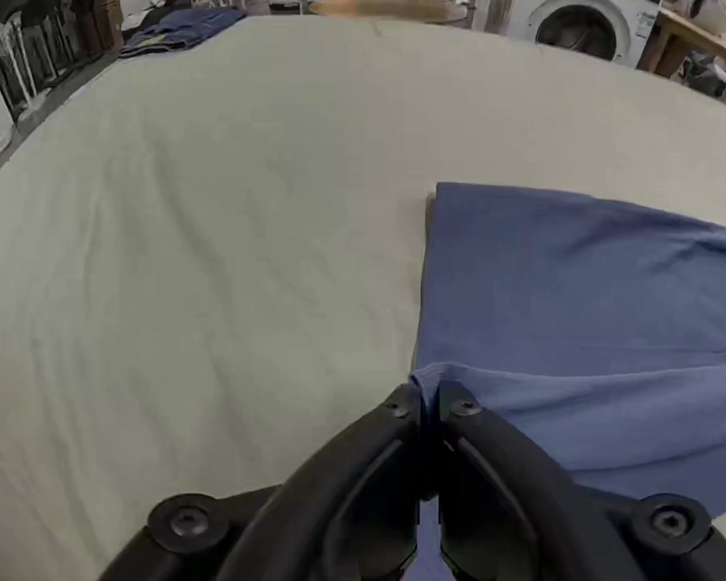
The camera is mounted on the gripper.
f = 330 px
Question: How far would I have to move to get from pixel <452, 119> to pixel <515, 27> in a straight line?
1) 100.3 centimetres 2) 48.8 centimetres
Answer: 1)

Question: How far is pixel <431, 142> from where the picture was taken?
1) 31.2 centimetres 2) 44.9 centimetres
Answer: 1)

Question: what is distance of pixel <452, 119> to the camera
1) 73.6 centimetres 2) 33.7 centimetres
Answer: 2)

